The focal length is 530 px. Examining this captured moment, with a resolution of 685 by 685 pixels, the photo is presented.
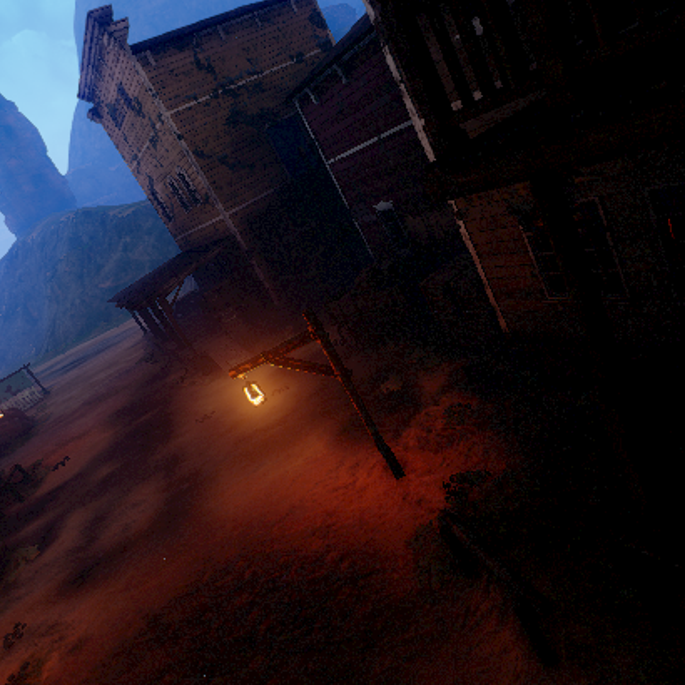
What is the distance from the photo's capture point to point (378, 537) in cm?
819

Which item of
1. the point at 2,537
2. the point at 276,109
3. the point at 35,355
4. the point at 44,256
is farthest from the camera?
the point at 44,256

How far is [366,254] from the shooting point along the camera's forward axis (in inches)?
938

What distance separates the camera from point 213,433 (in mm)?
15680

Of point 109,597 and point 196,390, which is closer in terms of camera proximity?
point 109,597

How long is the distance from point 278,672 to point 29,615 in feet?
24.2

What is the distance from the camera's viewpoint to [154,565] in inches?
427

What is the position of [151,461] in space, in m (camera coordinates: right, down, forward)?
(-5.53, 3.50, 16.13)

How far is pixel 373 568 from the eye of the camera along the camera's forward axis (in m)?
7.65

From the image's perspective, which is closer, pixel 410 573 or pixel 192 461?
pixel 410 573

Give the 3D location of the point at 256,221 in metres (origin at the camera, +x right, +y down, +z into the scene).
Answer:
(-3.20, -4.59, 20.65)

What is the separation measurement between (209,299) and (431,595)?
56.5ft

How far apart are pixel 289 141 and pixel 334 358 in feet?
81.9

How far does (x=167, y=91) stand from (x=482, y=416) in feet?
56.4

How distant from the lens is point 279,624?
25.2 feet

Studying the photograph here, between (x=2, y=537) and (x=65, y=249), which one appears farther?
(x=65, y=249)

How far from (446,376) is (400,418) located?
58.7 inches

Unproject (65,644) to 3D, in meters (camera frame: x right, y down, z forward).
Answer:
(-4.89, 5.38, 9.98)

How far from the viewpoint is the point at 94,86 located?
2490cm

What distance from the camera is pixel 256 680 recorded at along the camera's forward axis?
7004 millimetres

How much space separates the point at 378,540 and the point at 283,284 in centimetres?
1535

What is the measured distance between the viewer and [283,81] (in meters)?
21.9

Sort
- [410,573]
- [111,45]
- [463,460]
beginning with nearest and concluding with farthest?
[410,573], [463,460], [111,45]
